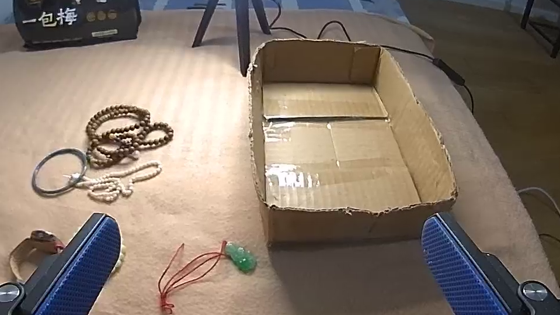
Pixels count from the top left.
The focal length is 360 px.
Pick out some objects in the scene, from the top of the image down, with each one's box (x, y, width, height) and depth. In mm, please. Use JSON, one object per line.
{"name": "cardboard box", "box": [250, 39, 207, 205], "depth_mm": 388}
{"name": "brown bead necklace", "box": [85, 105, 89, 63], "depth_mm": 382}
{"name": "white pearl necklace", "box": [75, 161, 87, 42], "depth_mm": 335}
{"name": "brown strap watch", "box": [9, 230, 56, 52], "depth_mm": 258}
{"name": "green jade pendant", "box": [225, 242, 32, 32], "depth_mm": 284}

